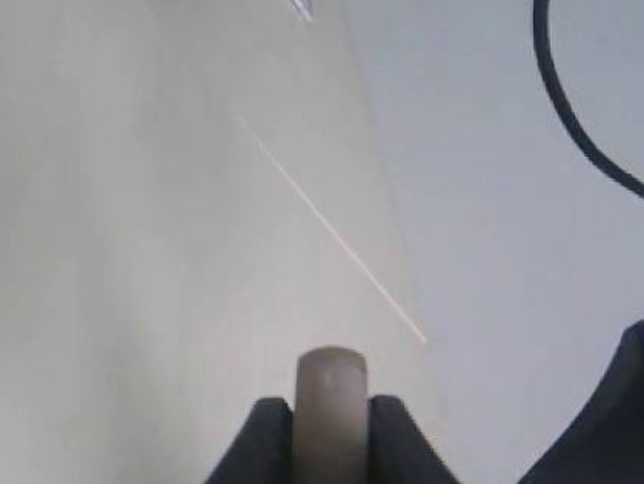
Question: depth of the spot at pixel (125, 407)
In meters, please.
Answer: 0.312 m.

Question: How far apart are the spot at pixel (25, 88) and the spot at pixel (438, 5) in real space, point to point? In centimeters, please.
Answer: 94.0 cm.

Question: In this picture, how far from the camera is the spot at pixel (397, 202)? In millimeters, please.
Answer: 956 mm.

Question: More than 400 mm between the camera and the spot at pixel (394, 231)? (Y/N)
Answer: Y.

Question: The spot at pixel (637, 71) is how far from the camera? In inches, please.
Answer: 34.0 in.

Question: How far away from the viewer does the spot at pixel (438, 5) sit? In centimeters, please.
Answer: 118.7 cm.

